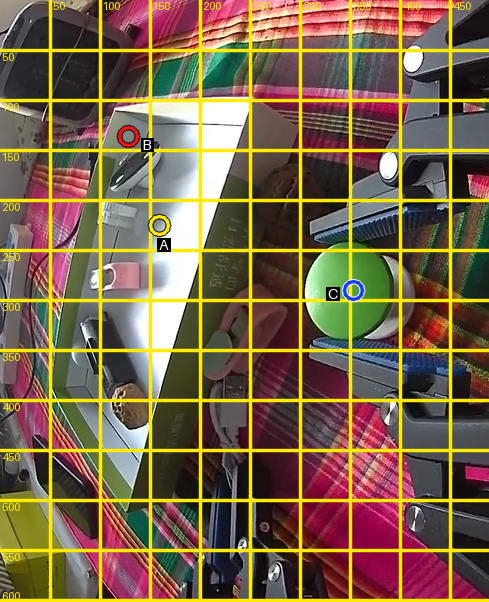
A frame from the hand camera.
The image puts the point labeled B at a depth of 24.0 cm.
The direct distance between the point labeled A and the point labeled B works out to 7.9 cm.
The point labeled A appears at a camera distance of 23.3 cm.
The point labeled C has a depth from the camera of 11.3 cm.
